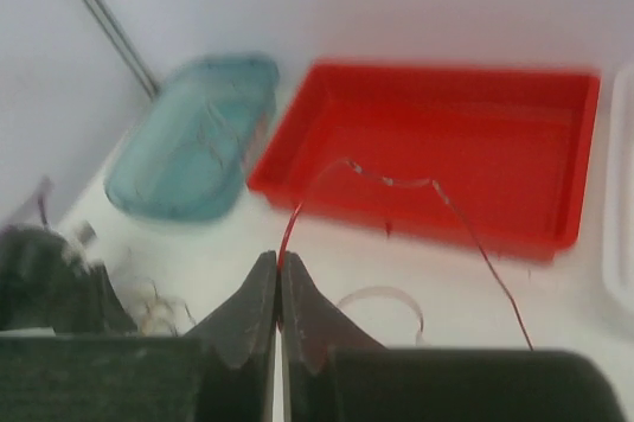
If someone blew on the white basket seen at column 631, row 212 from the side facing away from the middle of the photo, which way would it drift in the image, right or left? Left.
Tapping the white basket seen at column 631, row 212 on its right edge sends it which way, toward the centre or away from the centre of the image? Toward the centre.
